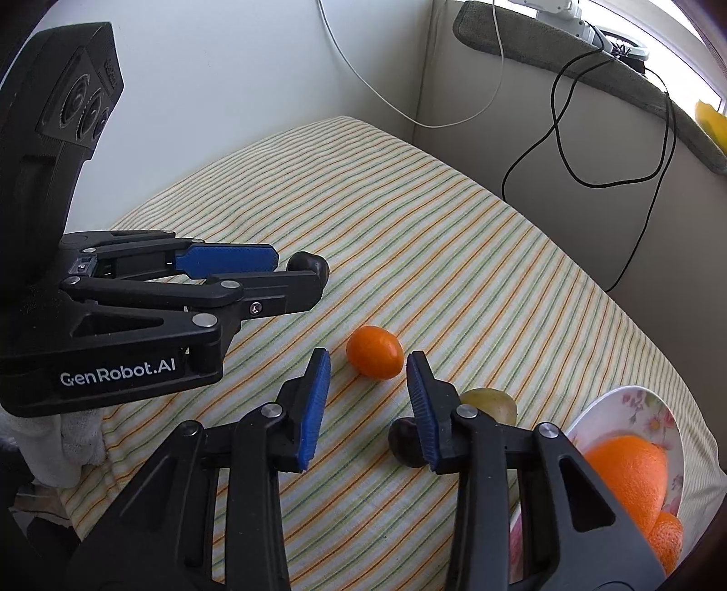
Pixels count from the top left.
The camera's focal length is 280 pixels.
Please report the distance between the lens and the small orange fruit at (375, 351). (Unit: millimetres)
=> 123 mm
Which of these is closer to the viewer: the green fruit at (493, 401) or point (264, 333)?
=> the green fruit at (493, 401)
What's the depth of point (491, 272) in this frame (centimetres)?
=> 17.2 cm
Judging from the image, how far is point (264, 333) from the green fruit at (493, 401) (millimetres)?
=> 119 mm
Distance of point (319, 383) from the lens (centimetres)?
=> 9.4 cm
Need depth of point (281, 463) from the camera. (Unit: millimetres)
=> 62 mm
